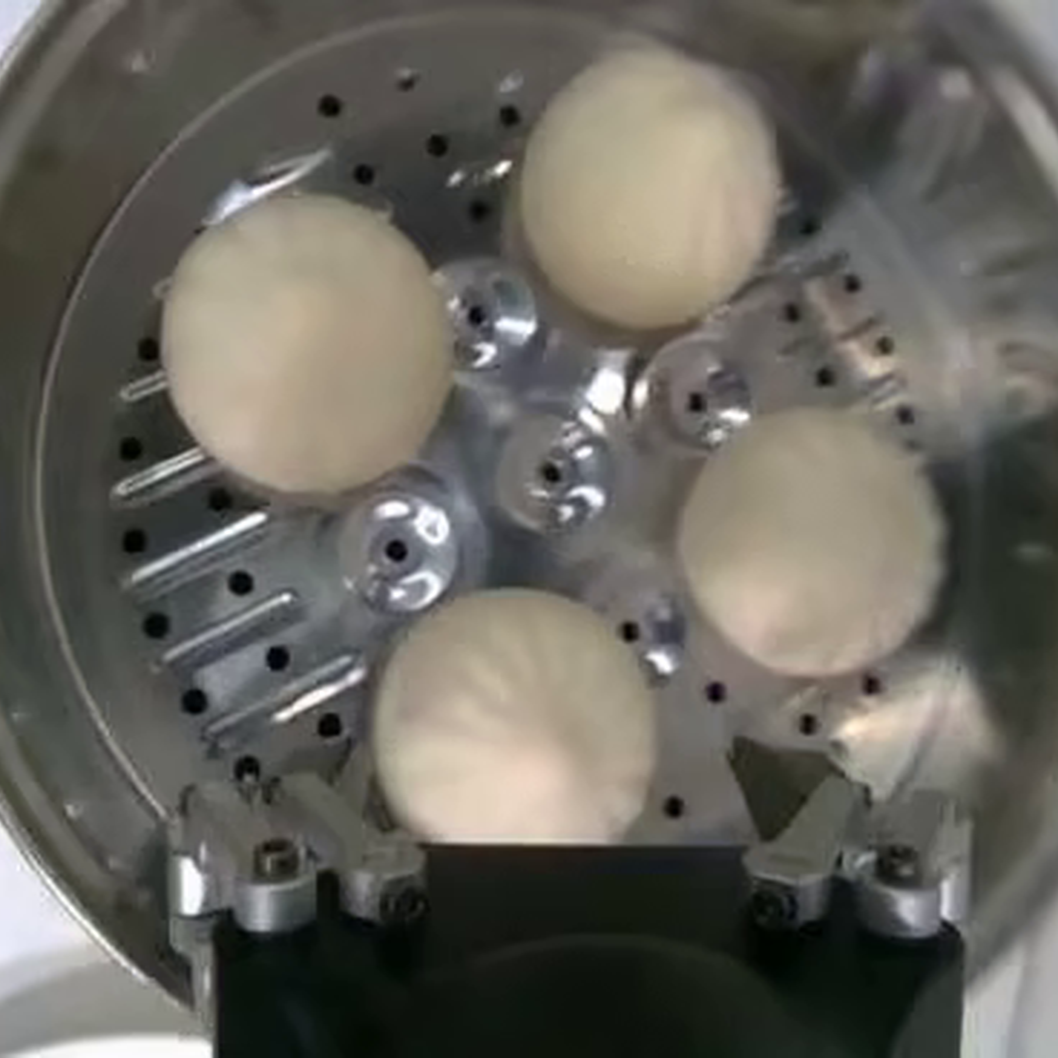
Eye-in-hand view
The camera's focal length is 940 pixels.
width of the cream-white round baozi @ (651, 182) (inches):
2.8
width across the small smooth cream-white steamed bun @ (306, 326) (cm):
6.8
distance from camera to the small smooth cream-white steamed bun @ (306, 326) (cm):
21.2
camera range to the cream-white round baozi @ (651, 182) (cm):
24.4
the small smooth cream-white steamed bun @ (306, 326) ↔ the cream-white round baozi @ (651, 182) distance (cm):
9.9
